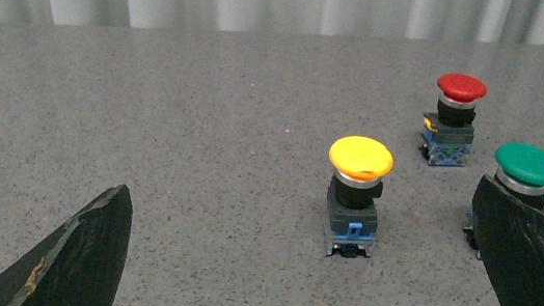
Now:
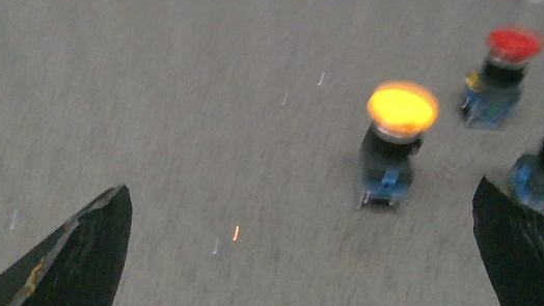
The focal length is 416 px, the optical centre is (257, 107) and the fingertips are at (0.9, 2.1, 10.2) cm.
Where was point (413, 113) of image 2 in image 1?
[372, 160]
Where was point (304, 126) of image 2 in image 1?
[274, 173]
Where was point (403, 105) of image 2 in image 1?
[362, 152]
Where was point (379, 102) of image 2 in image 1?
[338, 151]
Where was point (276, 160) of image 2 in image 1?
[247, 210]
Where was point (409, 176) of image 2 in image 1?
[375, 219]
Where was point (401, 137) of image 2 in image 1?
[364, 182]
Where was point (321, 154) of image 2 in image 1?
[291, 201]
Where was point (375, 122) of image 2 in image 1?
[338, 170]
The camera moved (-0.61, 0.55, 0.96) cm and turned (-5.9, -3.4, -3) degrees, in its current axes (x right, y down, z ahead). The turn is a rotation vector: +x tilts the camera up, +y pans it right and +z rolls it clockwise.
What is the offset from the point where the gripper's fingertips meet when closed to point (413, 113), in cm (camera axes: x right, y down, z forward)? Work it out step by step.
Same point in image 1: (372, 160)
Lens distortion: small
With the camera's turn undone = (372, 160) rotated by (5.9, 3.4, 3) degrees = (396, 124)
Shift in x = 396 - 413 = -17 px
Pixels from centre = 396 - 257 = 139 px
Depth = (focal length * move right - pixels from centre * move ahead) / shift = (416 * (-0.61) - 139 * 0.96) / (-17) = (-253.76 - 133.44) / (-17) = -387.2 / (-17) = 22.8 cm
Right of the camera = (x - centre x) * depth / focal length = (413 - 257) * 22.8 / 416 = 8.6 cm
Down from the camera = (y - centre y) * depth / focal length = (113 - 107) * 22.8 / 416 = 0.3 cm
From the fingertips = (right, down, depth) - fingertips = (8.6, 0.3, 22.8) - (0.9, 2.1, 10.2) = (7.7, -1.8, 12.6) cm
Would closing now pinch that exact spot? no
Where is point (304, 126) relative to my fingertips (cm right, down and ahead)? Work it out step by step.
Same point in image 1: (274, 173)
Lens distortion: small
With the camera's turn undone = (274, 173) rotated by (5.9, 3.4, 3) degrees = (296, 131)
Shift in x = 296 - 304 = -8 px, too small to triangulate
Depth ≈ 34.3 cm
Right of the camera = (x - centre x) * depth / focal length = (304 - 257) * 34.3 / 416 = 3.9 cm
Down from the camera = (y - centre y) * depth / focal length = (126 - 107) * 34.3 / 416 = 1.6 cm
From the fingertips = (right, down, depth) - fingertips = (3.9, 1.6, 34.3) - (0.9, 2.1, 10.2) = (3.0, -0.5, 24.1) cm
Would closing now pinch that exact spot? no
